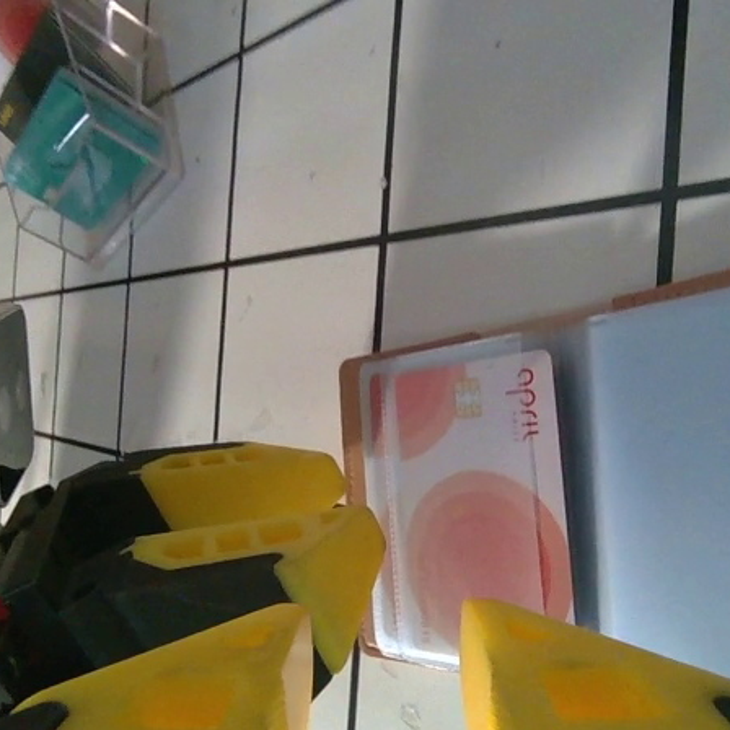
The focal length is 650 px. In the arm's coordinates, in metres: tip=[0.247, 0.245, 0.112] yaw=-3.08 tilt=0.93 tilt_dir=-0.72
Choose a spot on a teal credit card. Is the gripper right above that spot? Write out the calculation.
Teal credit card: at (70, 162)
Where the gripper would land: (643, 569)
Error right in the picture ≈ -0.261 m
Error up in the picture ≈ 0.192 m
Picture right, in the arm's axes = (cos(yaw), sin(yaw)) = (cos(-3.08), sin(-3.08)) = (-0.998, -0.062)
Picture up, in the arm's axes = (-sin(yaw), cos(yaw)) = (0.062, -0.998)
Move = error right · picture right + error up · picture up = -0.261 · (-0.998, -0.062) + 0.192 · (0.062, -0.998) = (0.272, -0.175) m
Goal = tip + move = (0.247, 0.245) + (0.272, -0.175) = (0.519, 0.070) m
Distance to move = √(0.272² + (-0.175)²) = 0.323 m
Lined up (within 0.02 m)? 0.323 ≥ 0.02, so no
